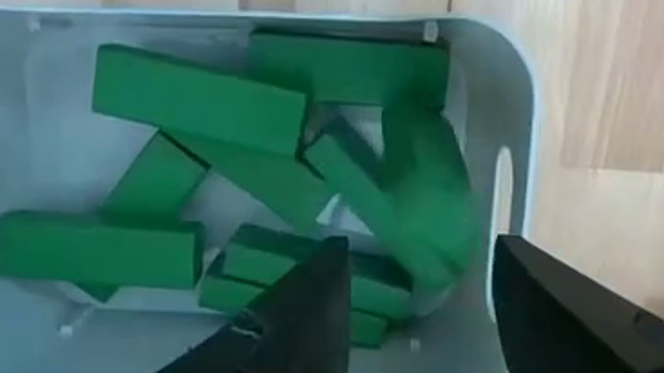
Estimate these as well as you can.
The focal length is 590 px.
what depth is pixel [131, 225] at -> Maybe 0.232 m.
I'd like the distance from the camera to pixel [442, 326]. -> It's about 0.228 m away.
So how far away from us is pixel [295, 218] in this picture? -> 0.232 m.
